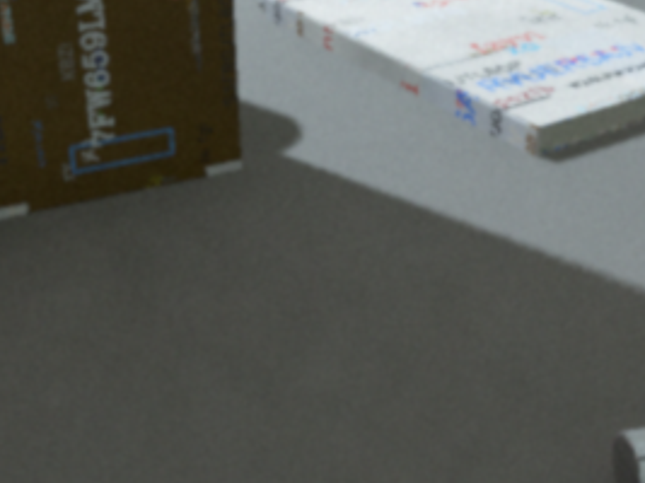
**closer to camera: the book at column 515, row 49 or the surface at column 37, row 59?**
The surface at column 37, row 59

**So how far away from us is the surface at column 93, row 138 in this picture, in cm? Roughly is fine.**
43 cm

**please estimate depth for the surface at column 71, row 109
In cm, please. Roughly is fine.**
43 cm

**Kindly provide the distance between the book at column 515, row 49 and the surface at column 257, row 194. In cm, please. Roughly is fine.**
17 cm

